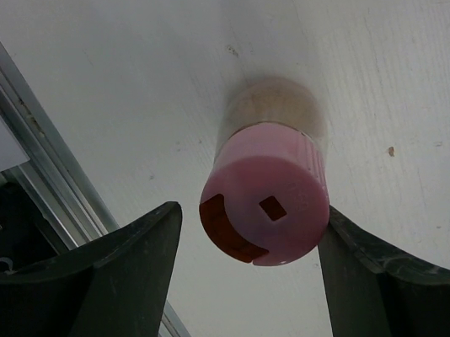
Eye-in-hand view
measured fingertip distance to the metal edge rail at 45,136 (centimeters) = 17.4
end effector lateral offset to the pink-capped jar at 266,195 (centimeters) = 0.8 right
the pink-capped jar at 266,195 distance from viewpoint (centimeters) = 11.3
